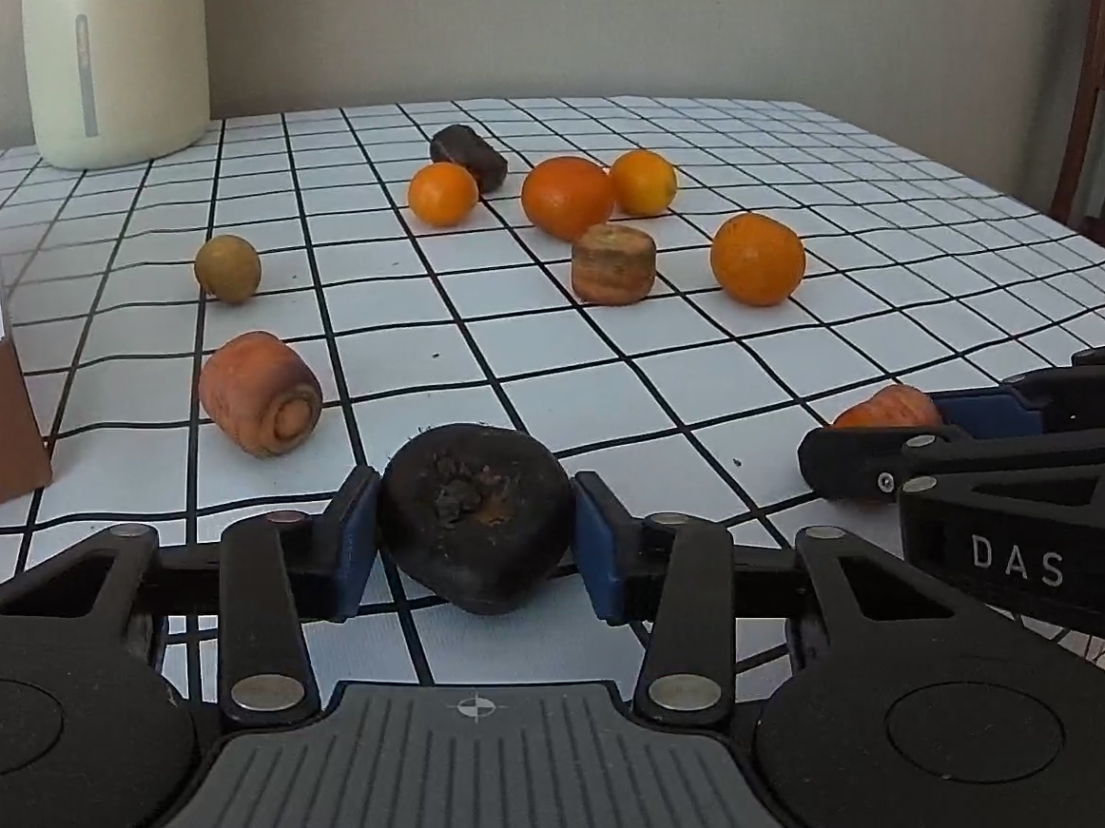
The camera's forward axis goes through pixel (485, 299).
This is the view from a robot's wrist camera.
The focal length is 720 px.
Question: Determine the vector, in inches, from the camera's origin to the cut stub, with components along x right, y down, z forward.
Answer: (2.0, -0.8, 10.4)

